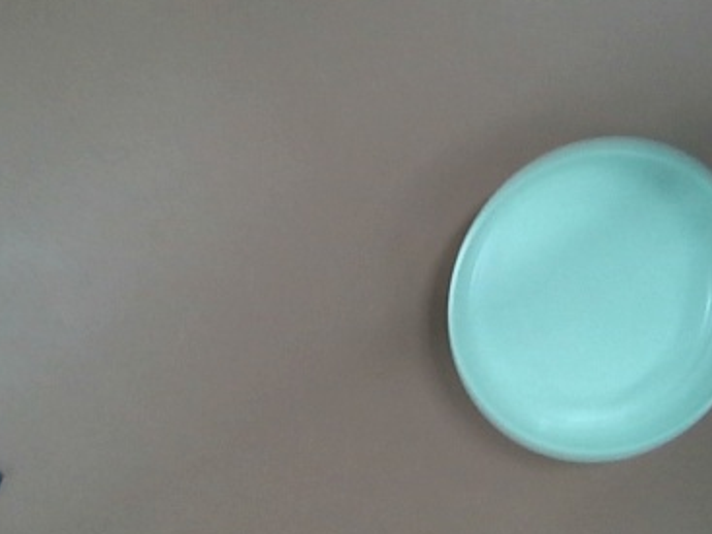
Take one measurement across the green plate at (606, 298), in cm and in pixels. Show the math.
Physical span ≈ 20.3 cm
Edge pixels: (604, 138), (604, 461)
Apparent span = 461 - 138 = 323 px
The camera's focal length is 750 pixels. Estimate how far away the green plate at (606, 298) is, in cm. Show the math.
Depth = focal length × physical span / apparent span = 750 × 20.3 / 323 = 47.1 cm
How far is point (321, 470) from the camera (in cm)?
50.0
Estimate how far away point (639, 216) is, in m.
0.472
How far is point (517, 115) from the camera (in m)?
0.460
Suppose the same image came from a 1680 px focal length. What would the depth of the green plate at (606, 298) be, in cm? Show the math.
Depth = focal length × physical span / apparent span = 1680 × 20.3 / 323 = 105.6 cm
